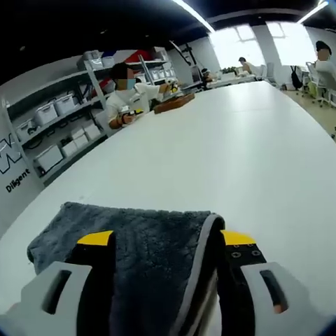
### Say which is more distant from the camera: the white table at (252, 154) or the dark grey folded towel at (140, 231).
white table

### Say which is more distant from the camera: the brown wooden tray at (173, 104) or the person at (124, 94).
person

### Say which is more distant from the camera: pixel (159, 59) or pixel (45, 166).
pixel (159, 59)

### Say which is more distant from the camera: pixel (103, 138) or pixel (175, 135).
pixel (103, 138)

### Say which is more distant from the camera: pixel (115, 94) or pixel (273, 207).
pixel (115, 94)

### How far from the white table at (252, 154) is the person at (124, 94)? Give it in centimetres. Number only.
141.3

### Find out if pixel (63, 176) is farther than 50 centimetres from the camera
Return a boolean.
True

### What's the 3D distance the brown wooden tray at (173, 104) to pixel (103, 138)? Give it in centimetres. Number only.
212.6

